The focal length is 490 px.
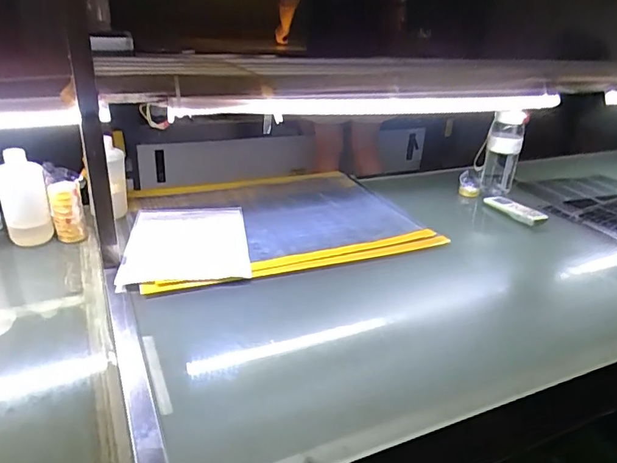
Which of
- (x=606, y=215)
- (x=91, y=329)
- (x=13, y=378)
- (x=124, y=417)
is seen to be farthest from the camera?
(x=606, y=215)

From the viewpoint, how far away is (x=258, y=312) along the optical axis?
88.9cm

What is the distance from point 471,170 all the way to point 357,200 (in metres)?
0.39

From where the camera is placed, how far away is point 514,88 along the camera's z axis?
41.25 inches

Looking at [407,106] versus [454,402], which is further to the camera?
[407,106]

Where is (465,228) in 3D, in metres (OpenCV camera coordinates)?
(0.394, -0.007, 1.221)

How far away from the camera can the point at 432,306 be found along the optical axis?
1.07m

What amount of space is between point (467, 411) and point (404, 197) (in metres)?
0.73

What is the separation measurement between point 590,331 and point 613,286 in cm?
23.0

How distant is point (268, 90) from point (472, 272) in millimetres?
617

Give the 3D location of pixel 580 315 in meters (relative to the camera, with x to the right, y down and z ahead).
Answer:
(0.446, 0.138, 0.798)

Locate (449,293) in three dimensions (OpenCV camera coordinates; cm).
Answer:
(31.2, 13.7, 107.6)

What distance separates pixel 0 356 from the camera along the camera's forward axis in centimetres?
66.4

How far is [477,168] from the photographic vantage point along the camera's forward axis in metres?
1.33

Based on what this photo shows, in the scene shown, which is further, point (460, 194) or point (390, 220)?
point (460, 194)

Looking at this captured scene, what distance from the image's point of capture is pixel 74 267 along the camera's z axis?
86.7 cm

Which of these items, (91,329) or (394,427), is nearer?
(394,427)

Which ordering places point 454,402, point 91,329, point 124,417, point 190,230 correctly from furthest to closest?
point 190,230 → point 91,329 → point 454,402 → point 124,417

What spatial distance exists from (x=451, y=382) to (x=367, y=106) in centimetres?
52.0

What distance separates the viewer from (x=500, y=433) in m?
0.62

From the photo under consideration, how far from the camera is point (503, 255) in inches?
42.87

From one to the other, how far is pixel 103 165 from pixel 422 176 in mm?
865

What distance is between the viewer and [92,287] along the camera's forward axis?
0.75m
